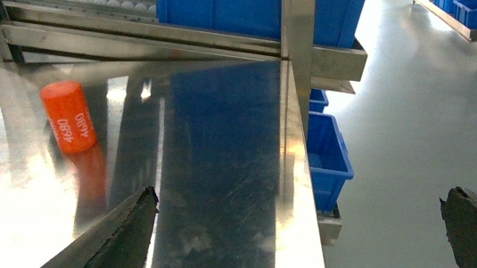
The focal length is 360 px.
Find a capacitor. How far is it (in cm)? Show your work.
Position in the image: (68, 117)
Opposite edges: (57, 82), (83, 152)
Size in pixels = √((83 - 57)² + (152 - 82)²) = 75 px
Real size ≈ 9.6 cm
Distance = focal length · real size / size in pixels = 360 · 9.6 / 75 = 46.1 cm
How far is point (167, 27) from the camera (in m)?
0.759
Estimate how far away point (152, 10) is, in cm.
95.6
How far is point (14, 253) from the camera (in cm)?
32.6
